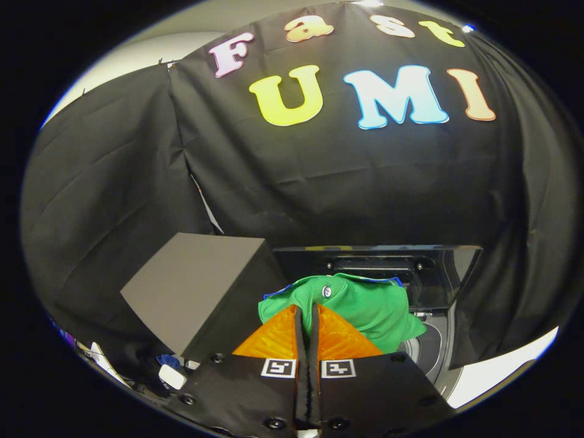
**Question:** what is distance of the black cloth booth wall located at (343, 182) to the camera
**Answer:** Roughly 81.6 centimeters from the viewpoint.

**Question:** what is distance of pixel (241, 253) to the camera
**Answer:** Roughly 39.0 centimeters from the viewpoint.

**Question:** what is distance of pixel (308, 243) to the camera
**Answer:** Roughly 106.0 centimeters from the viewpoint.

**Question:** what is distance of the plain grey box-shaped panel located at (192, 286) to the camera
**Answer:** Roughly 33.8 centimeters from the viewpoint.

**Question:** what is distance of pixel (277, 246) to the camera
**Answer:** Roughly 113.6 centimeters from the viewpoint.

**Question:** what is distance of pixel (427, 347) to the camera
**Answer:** Roughly 27.2 centimeters from the viewpoint.

